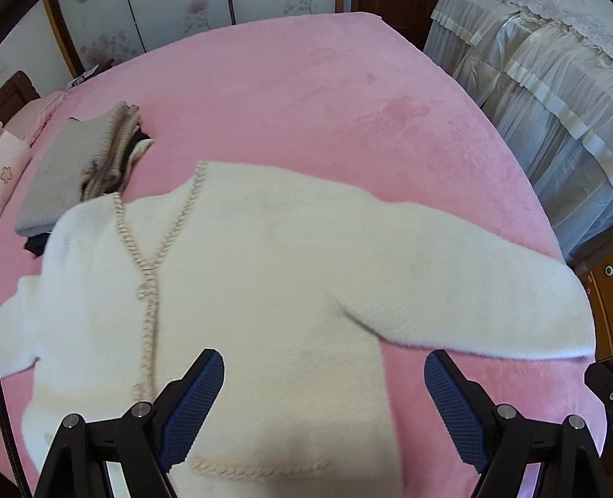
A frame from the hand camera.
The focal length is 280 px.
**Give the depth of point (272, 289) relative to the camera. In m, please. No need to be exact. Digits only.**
0.30

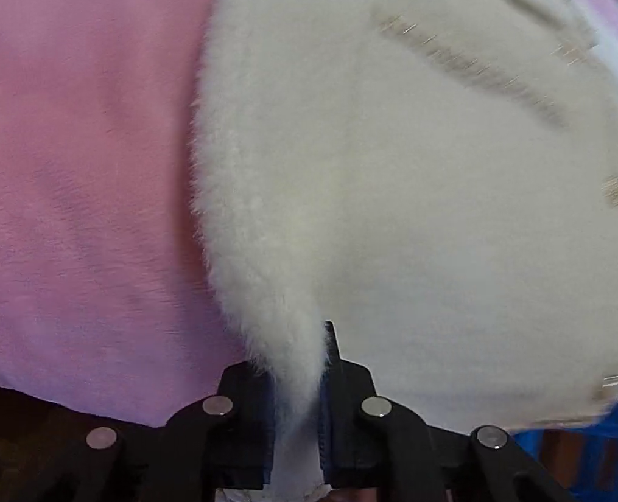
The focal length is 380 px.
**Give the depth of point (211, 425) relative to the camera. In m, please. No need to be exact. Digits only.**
0.07

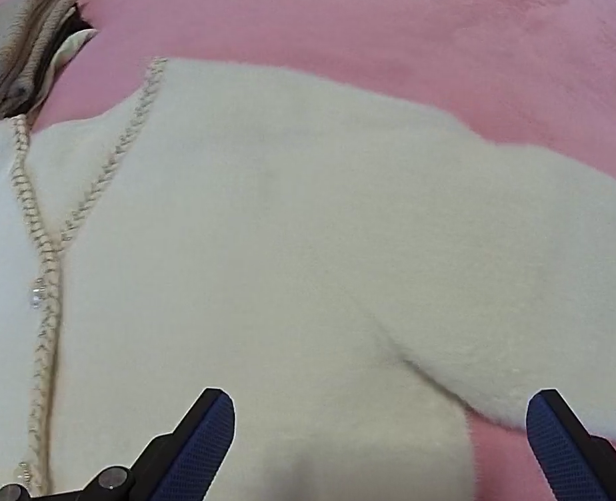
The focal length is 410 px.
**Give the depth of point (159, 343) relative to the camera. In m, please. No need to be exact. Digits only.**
0.22

